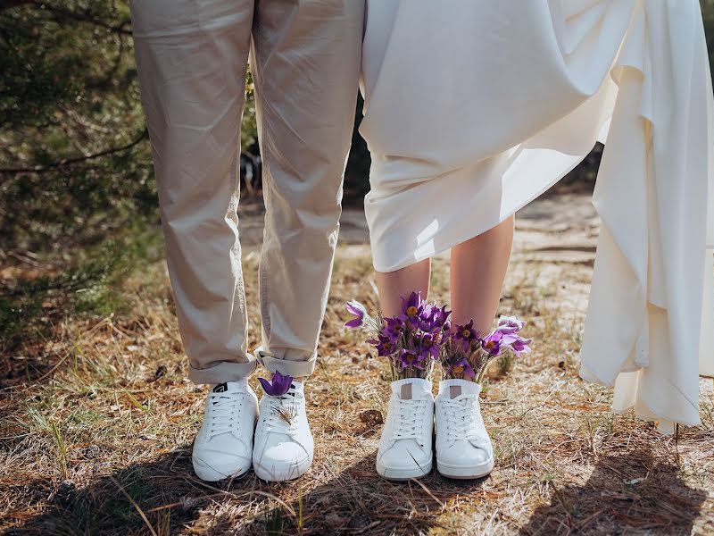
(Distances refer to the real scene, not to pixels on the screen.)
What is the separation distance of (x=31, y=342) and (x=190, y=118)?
4.03 ft

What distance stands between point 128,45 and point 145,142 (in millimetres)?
355

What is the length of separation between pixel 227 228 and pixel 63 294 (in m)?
1.12

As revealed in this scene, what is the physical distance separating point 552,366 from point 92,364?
1.29m

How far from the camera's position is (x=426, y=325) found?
134cm

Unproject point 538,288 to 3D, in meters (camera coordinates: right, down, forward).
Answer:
(0.72, 0.08, 2.68)

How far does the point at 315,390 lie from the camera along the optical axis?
1778 mm

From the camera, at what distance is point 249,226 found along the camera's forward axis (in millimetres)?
3967

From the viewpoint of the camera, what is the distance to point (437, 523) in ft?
3.79

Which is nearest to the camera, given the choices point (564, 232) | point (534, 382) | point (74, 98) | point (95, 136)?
point (534, 382)

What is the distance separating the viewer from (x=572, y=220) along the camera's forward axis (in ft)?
13.1

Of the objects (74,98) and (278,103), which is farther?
(74,98)

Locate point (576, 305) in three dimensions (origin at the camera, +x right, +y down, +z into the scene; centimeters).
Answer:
(78, 13, 241)

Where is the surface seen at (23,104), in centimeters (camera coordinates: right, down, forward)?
(-100, -49, 203)

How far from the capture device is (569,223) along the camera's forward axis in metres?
3.91

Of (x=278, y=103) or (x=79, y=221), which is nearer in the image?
(x=278, y=103)

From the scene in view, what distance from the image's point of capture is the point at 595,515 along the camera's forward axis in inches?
46.0

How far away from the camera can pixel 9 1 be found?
203 centimetres

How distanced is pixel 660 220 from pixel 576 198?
3658mm

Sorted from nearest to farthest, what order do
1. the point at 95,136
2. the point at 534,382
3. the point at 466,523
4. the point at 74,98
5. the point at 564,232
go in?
1. the point at 466,523
2. the point at 534,382
3. the point at 74,98
4. the point at 95,136
5. the point at 564,232

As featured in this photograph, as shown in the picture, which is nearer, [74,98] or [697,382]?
[697,382]

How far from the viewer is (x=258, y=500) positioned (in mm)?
1239

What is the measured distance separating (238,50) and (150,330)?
4.22ft
